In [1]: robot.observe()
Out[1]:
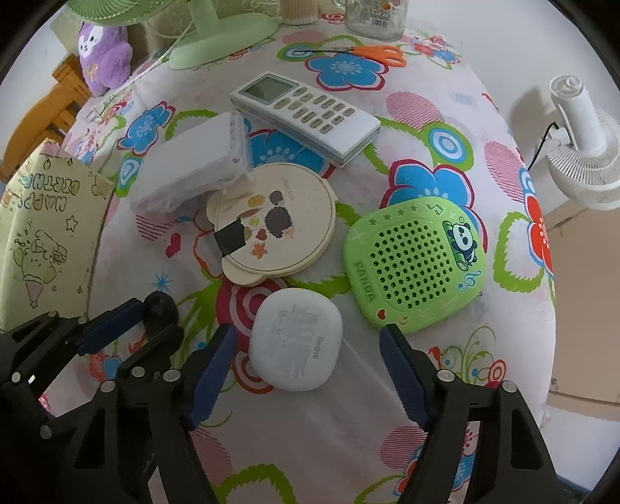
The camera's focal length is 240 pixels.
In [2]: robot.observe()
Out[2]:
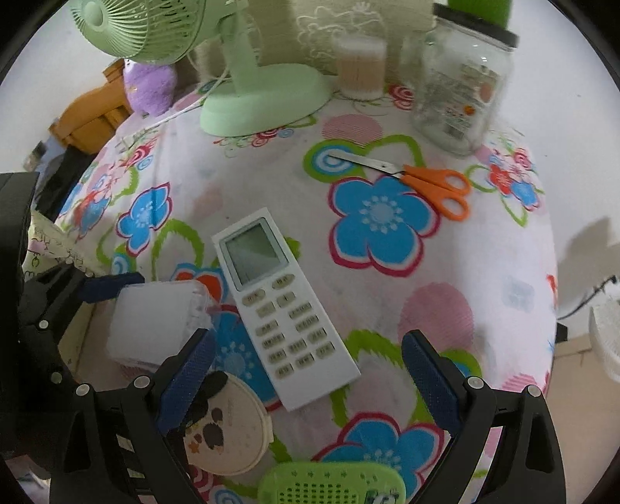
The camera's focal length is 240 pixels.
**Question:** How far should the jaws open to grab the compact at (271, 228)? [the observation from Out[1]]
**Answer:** 7.4 cm

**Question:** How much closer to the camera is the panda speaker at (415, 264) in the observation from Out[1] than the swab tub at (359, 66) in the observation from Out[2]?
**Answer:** 6.1 cm

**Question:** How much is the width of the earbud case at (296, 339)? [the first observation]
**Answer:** 4.5 cm

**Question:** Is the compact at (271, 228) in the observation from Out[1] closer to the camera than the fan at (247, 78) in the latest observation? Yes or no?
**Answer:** yes

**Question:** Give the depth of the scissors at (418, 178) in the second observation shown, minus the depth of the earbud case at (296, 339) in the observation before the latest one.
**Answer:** 6.0 cm

